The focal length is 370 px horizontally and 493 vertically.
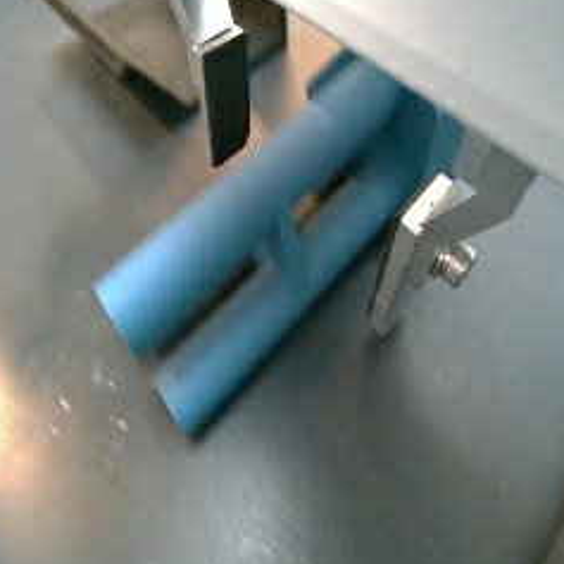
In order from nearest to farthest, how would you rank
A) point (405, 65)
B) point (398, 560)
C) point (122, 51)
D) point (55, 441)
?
point (405, 65) < point (398, 560) < point (55, 441) < point (122, 51)

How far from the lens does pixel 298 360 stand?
137mm

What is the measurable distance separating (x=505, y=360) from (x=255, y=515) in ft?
0.313

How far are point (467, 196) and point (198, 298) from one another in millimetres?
74

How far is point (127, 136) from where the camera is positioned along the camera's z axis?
0.204 meters

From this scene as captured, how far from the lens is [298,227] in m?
0.165

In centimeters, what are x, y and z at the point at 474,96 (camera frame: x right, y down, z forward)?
(3.2, -2.3, 6.2)

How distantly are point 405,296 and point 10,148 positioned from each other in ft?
0.718

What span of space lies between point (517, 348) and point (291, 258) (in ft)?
0.282

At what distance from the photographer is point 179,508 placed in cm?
11.5

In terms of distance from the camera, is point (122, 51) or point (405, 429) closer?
point (405, 429)

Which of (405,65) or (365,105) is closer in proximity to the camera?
(405,65)

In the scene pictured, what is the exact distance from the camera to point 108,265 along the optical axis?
16.3 cm

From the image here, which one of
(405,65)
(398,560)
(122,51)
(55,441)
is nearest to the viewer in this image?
(405,65)

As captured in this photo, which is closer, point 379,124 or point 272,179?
point 272,179

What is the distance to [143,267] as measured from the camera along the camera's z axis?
3.76 inches

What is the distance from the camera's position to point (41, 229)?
6.90 inches

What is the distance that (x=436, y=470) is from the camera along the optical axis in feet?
0.383

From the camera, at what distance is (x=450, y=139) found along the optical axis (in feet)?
0.466

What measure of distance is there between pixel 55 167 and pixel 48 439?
11.8 cm

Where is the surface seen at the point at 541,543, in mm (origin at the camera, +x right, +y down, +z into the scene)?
(74, 56, 106)

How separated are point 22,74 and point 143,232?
15.5cm

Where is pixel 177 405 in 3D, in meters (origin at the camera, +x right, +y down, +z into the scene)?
(-0.032, 0.029, 0.113)
